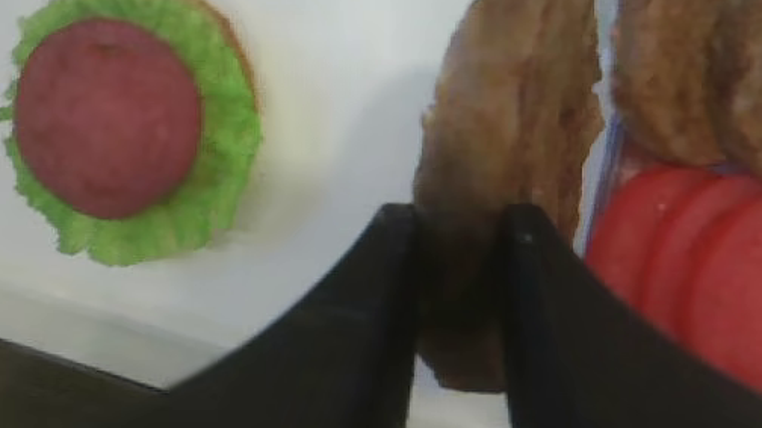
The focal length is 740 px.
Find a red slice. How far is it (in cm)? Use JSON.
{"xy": [108, 100], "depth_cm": 30.3}
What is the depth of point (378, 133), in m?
0.311
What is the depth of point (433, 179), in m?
0.115
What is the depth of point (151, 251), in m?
0.313
